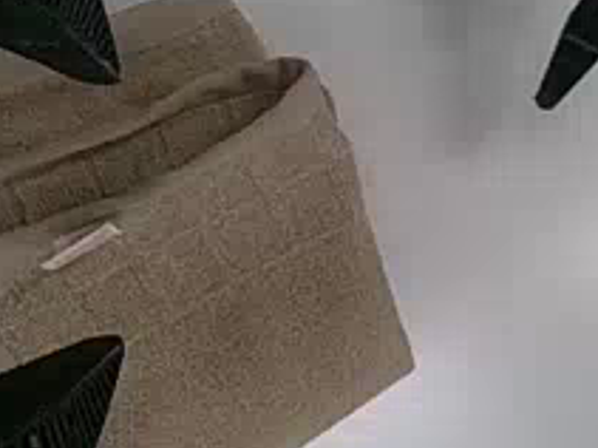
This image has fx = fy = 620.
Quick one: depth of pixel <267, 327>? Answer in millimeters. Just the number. 285
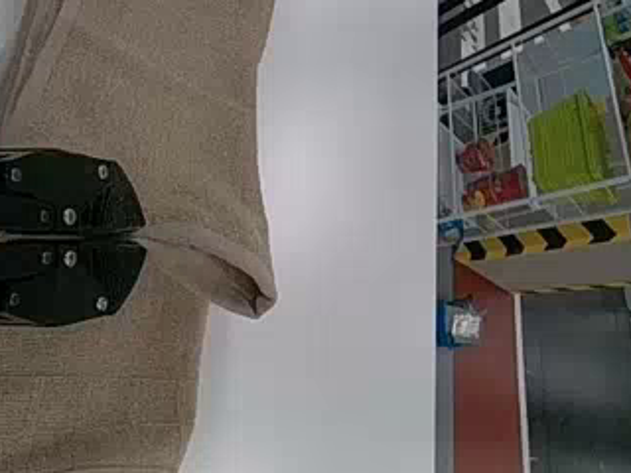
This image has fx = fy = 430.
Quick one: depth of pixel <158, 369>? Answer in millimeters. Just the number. 277
